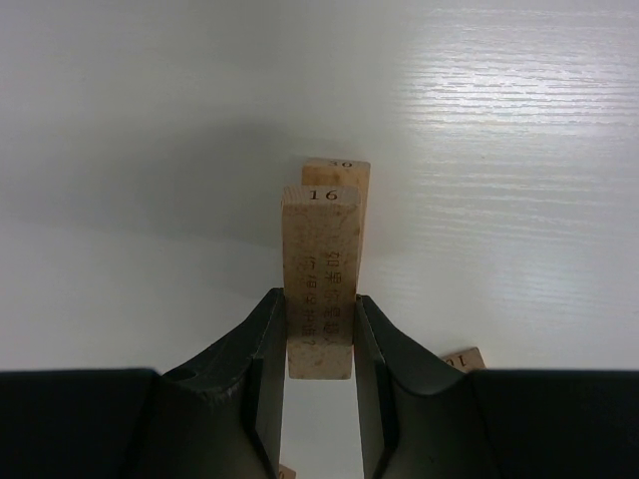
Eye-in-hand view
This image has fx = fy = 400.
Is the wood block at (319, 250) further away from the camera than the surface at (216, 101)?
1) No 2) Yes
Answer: 1
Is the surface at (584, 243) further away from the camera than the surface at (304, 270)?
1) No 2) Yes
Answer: 2
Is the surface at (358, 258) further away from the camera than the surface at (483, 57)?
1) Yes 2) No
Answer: 1
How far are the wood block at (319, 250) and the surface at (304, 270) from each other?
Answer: 0.9 centimetres
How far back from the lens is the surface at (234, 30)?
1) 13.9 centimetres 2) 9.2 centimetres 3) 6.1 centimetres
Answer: 1
